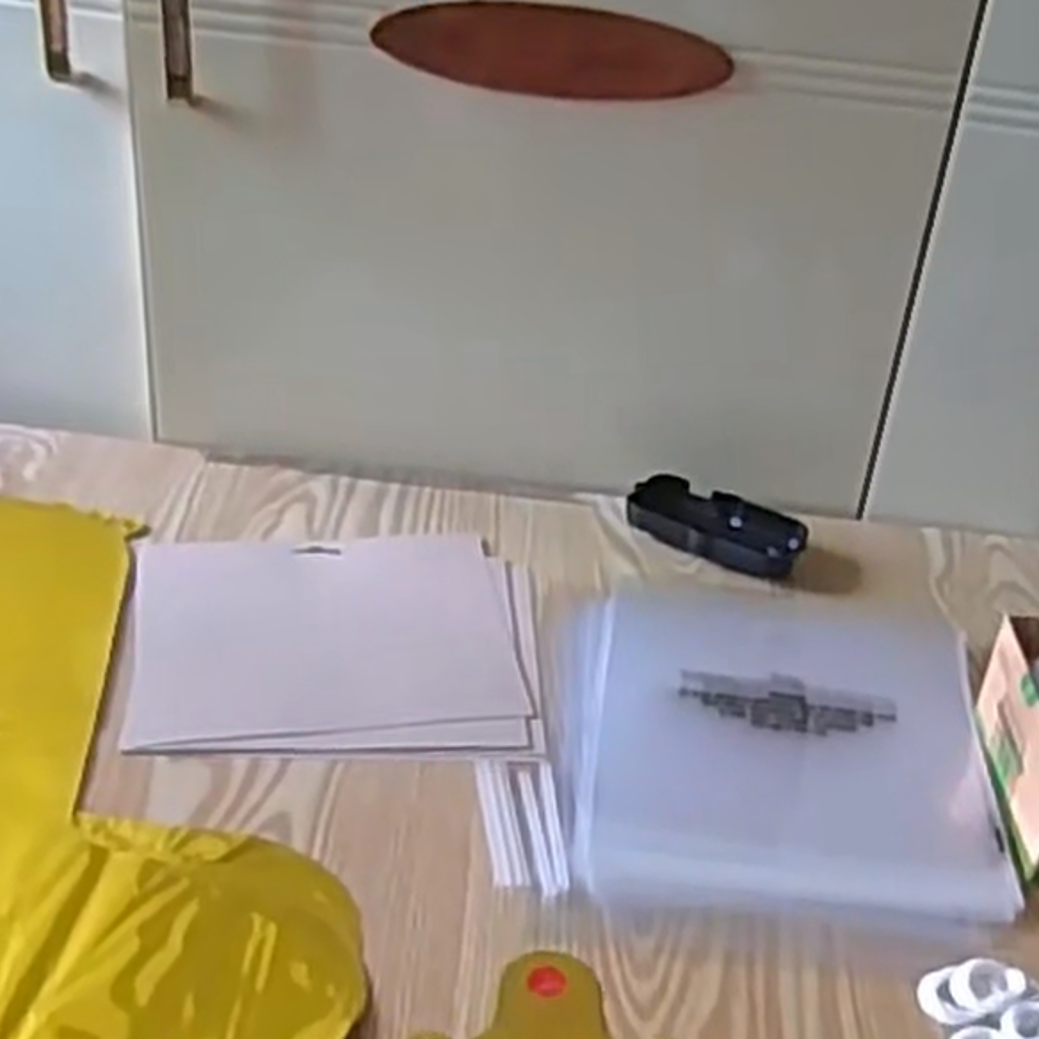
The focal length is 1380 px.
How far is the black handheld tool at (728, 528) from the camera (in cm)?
84.5
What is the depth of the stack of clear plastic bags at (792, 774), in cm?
70.9
